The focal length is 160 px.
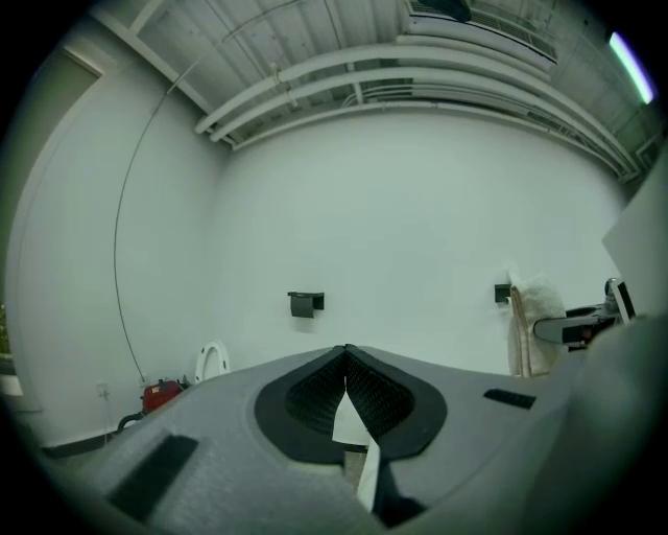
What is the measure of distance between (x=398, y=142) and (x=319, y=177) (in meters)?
0.621

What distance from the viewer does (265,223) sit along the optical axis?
1.058m

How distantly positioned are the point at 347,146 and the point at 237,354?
5.735 ft

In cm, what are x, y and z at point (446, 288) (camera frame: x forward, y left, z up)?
(73.4, -56.5, -11.2)

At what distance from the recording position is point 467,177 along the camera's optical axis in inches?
30.25

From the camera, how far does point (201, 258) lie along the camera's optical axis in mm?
1171

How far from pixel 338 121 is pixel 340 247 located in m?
1.150

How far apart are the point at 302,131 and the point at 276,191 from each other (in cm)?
67.9

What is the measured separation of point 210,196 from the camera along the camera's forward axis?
1.239 m

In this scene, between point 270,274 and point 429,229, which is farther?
point 270,274

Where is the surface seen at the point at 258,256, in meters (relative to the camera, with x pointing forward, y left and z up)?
(1.031, 0.564, 0.078)

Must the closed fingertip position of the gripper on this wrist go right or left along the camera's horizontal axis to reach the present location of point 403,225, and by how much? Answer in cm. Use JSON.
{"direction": "right", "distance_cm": 35.3}

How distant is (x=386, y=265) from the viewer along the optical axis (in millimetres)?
823

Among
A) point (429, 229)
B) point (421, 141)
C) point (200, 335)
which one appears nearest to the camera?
point (429, 229)

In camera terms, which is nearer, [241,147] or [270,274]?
[270,274]

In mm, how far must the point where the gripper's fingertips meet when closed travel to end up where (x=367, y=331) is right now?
761

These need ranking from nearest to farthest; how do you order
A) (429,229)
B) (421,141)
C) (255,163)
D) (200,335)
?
1. (429,229)
2. (421,141)
3. (200,335)
4. (255,163)

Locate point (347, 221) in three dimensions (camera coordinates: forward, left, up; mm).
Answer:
(911, -49, 277)

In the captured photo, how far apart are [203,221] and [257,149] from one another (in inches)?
34.32

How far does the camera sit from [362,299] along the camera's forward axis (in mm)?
828

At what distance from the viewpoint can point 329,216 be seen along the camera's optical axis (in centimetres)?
94.2

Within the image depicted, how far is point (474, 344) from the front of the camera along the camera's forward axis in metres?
0.651

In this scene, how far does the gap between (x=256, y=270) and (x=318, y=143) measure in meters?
1.094

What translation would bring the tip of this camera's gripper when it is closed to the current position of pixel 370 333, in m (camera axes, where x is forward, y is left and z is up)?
(0.685, -0.158, -0.299)

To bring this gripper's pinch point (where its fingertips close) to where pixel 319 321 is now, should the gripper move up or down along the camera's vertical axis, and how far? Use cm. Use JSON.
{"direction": "down", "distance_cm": 25.2}

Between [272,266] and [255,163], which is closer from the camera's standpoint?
[272,266]

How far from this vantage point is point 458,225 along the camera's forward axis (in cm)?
75.6
